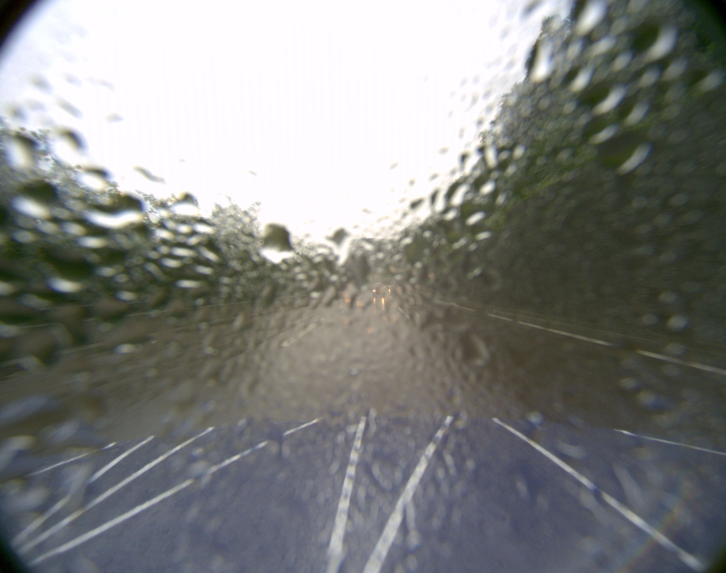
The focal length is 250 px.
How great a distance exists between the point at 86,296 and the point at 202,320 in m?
7.58

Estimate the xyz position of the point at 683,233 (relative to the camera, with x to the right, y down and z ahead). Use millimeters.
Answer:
(7912, -1392, 6320)

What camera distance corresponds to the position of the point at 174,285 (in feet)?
60.6

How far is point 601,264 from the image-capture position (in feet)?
27.9

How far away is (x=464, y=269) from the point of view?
74.0ft

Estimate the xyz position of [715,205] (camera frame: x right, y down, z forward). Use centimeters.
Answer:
(808, -193, 587)

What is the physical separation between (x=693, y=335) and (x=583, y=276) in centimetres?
383

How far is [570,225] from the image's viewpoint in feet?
34.2

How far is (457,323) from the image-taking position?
10.3 meters

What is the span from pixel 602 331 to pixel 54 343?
599 inches

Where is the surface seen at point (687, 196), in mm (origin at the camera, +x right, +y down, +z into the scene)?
(8195, -2341, 6460)

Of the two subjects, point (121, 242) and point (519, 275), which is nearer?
point (519, 275)

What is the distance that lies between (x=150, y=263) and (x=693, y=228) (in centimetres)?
2493

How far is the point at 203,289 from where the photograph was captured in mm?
14834

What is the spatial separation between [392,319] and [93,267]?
53.8 ft

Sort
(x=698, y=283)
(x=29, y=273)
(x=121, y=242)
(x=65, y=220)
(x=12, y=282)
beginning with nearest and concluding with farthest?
(x=698, y=283) < (x=12, y=282) < (x=29, y=273) < (x=121, y=242) < (x=65, y=220)

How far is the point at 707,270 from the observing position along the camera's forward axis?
5.71 metres

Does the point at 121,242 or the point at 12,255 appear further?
the point at 121,242

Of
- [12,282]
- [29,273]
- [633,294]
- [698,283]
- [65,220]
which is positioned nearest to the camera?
[698,283]

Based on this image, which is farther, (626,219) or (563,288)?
(563,288)

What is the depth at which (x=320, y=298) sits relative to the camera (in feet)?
88.9

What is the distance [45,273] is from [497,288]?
2345cm

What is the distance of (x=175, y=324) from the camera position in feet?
32.8
